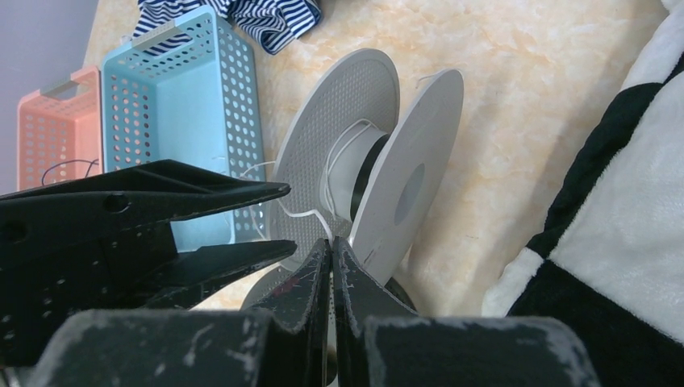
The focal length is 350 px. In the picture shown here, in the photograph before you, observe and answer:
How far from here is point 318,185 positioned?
0.892 ft

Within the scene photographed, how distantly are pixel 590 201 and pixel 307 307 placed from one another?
248 millimetres

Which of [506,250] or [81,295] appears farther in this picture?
[506,250]

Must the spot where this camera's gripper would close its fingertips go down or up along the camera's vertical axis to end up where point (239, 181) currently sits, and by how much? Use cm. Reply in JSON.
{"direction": "up", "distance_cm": 2.8}

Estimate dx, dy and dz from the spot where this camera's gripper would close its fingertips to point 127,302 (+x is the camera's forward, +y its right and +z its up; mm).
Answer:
(14, -97, -30)

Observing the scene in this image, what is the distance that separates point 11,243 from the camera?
0.387ft

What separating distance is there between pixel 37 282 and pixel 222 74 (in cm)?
32.2

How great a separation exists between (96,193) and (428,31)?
368 millimetres

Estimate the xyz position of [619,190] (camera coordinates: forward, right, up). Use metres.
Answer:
(0.218, 0.175, 0.003)

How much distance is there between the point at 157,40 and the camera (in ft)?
1.495

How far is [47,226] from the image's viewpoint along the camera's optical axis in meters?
0.127

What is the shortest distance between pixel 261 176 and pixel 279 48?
0.573 ft

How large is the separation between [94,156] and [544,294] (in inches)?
27.37

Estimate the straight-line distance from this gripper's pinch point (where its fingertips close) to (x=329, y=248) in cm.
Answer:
2.1

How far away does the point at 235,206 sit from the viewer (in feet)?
0.573

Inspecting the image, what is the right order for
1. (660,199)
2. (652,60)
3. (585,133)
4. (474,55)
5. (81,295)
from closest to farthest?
(81,295) → (660,199) → (652,60) → (585,133) → (474,55)

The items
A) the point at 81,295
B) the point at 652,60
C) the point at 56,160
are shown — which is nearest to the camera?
the point at 81,295

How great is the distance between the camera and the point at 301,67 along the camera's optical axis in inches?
17.84

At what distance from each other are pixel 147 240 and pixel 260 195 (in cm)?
7.2

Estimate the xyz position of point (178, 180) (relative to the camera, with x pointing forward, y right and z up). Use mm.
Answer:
(196, -92, 9)

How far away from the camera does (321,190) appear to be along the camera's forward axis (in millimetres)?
276

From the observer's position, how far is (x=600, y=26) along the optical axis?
325mm

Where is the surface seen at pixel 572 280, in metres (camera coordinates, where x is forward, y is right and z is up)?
(0.216, 0.144, -0.053)

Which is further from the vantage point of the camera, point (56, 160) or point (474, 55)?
point (56, 160)

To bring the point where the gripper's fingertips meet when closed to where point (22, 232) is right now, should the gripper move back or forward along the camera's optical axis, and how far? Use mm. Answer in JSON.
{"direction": "back", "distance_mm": 27}

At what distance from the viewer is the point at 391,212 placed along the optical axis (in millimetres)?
247

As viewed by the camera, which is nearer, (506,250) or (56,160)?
(506,250)
